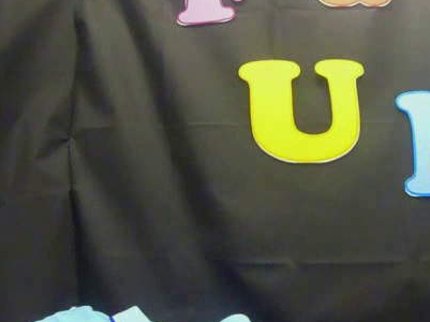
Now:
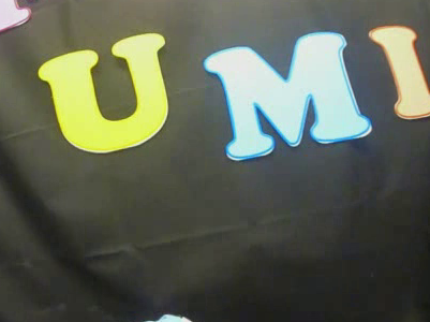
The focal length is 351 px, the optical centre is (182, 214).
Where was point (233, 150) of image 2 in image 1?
[411, 186]
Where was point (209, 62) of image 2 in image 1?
[400, 100]
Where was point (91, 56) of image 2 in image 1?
[294, 68]
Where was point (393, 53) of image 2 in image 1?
out of view
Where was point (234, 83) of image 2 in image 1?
[420, 123]
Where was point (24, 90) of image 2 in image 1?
[219, 84]
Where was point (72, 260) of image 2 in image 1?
[224, 263]
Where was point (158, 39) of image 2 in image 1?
[357, 67]
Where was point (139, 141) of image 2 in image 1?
[327, 158]
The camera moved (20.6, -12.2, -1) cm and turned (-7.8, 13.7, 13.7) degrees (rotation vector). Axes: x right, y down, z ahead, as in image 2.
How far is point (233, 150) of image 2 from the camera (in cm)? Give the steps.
Match in image 1: (411, 186)
Lens distortion: too large to triangulate
Depth ≈ 81.1 cm
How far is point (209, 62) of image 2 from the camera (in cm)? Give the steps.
Match in image 1: (400, 100)
Lens distortion: too large to triangulate
Depth ≈ 75.6 cm
